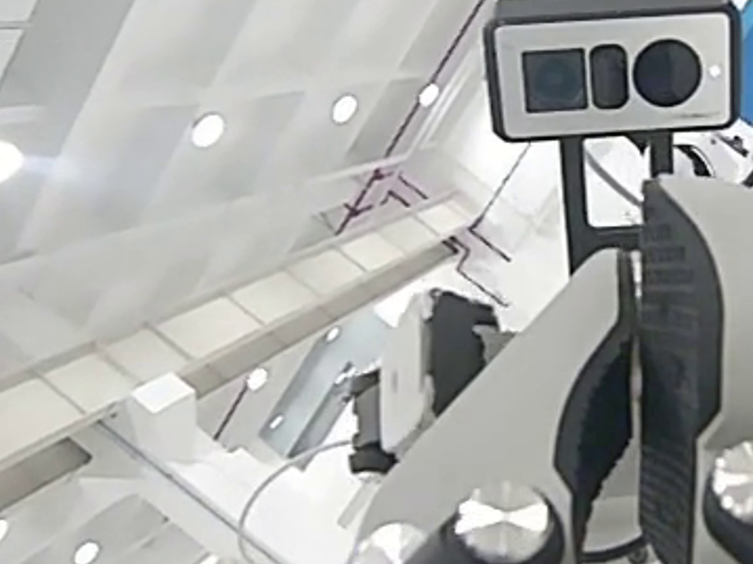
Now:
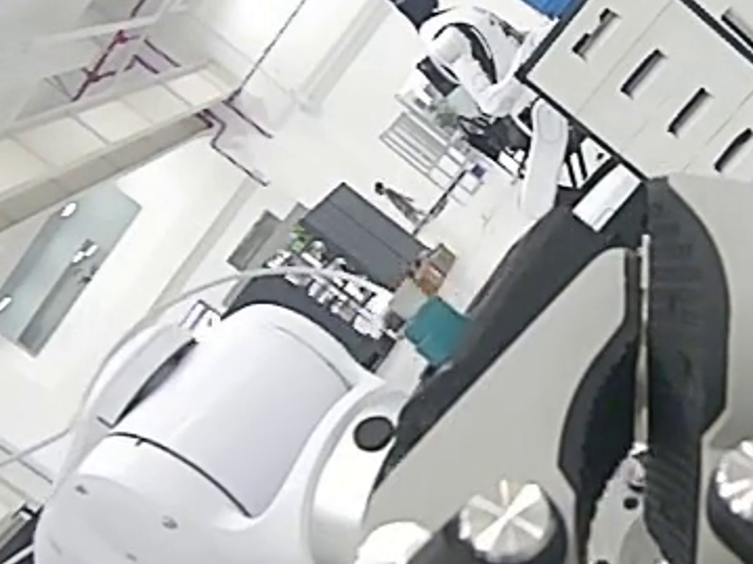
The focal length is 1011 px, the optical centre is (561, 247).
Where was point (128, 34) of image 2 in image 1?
[384, 172]
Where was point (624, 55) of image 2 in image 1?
out of view
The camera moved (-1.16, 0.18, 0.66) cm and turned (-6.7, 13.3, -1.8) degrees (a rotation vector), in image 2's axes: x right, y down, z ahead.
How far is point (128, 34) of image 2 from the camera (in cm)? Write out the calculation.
Same point in image 1: (384, 172)
Lens distortion: small
Without the rotation = (384, 172) rotated by (6.7, -13.3, 1.8) degrees = (126, 31)
Disparity in y = 31 − 34 = -3 px, too small to triangulate
Estimated depth ≈ 626.8 cm
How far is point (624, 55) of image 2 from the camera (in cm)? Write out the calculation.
Same point in image 1: out of view, so can't triangulate
Estimated depth ≈ 234.5 cm
